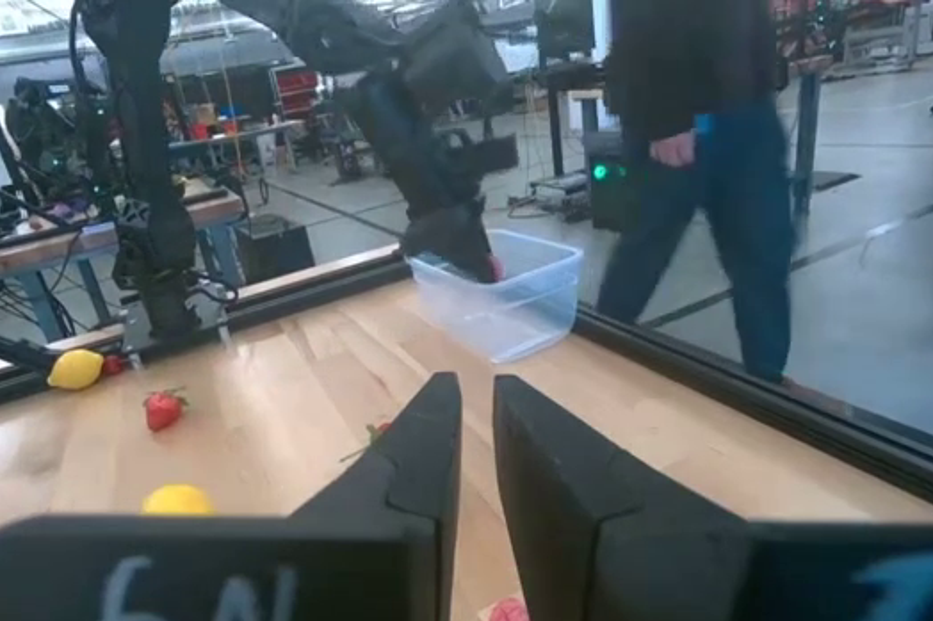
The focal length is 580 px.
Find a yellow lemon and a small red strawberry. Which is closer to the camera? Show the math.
Yellow lemon: at (177, 499), depth ≈ 38.4 cm
Small red strawberry: at (164, 406), depth ≈ 55.7 cm
Compare the depths: 38.4 < 55.7
Closer: yellow lemon
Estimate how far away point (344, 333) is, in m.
0.69
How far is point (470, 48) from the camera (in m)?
0.47
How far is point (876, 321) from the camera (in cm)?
209.0
